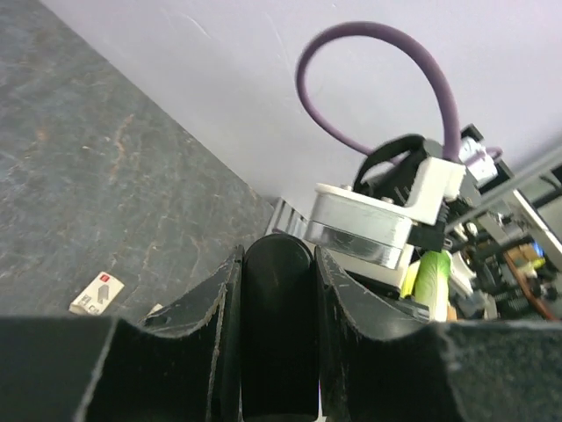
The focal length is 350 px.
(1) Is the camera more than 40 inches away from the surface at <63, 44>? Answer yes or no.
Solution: no
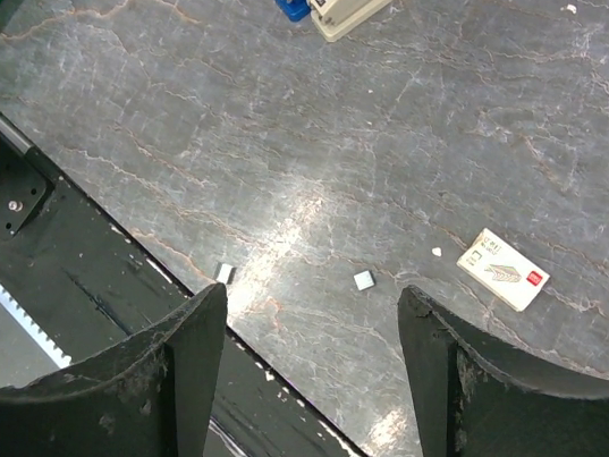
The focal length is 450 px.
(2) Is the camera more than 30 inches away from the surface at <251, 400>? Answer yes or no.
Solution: no
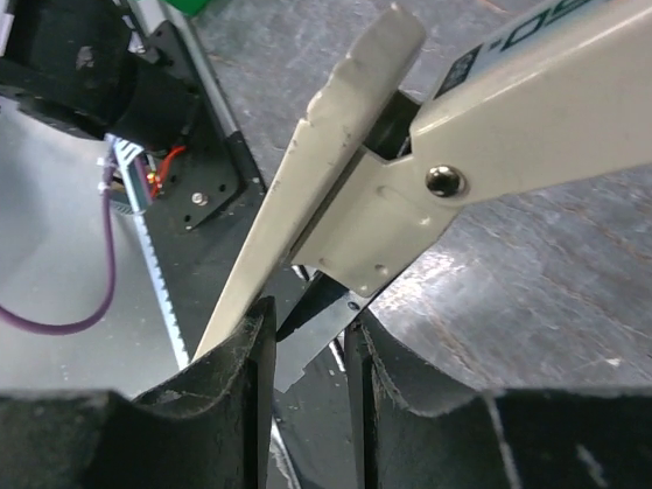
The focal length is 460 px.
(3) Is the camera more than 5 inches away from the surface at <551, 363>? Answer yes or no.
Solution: yes
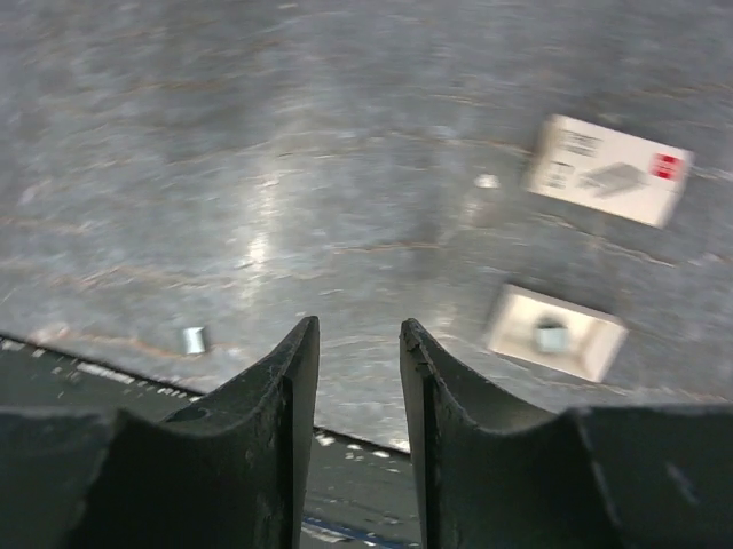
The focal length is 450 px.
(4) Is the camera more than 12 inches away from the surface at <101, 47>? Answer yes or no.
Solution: no
